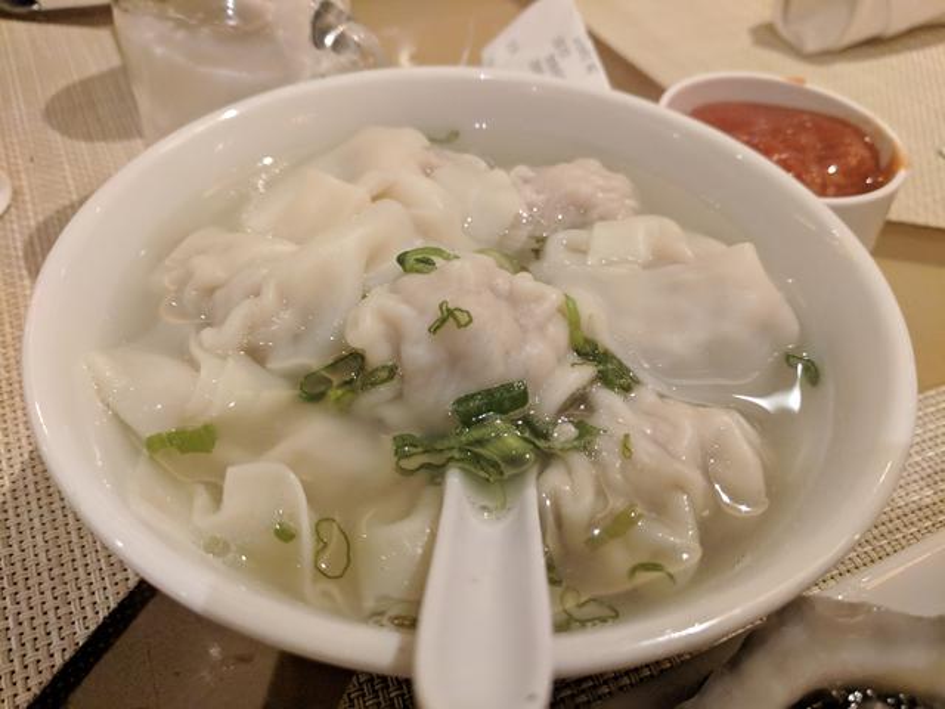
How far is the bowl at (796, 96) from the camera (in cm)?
25.7
